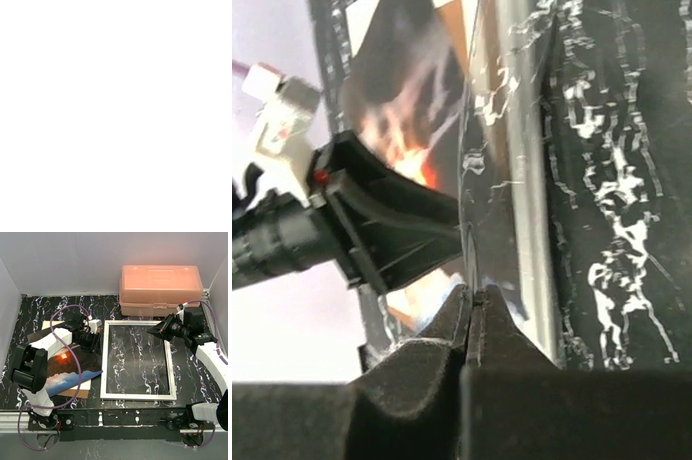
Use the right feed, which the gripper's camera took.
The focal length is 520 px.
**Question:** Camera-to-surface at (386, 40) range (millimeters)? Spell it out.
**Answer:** Six hundred three millimetres.

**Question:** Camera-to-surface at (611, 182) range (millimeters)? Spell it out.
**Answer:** Three hundred fifty-five millimetres.

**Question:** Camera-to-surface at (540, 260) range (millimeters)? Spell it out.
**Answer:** Four hundred ten millimetres.

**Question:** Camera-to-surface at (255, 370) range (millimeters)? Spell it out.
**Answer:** Eight hundred forty-two millimetres.

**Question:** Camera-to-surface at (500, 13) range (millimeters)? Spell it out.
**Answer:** Four hundred seven millimetres.

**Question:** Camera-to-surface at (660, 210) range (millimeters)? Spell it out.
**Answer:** Three hundred twenty-three millimetres.

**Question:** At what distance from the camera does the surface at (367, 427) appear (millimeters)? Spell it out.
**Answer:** Forty millimetres.

